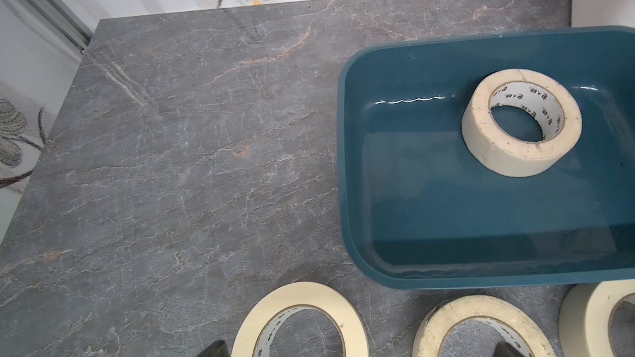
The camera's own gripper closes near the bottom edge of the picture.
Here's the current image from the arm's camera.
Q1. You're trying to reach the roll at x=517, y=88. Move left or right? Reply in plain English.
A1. It's right for the roll at x=517, y=88.

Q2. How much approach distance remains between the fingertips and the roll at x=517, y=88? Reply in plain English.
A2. 10.9 inches or so.

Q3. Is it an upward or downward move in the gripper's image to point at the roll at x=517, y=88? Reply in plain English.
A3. Shift up.

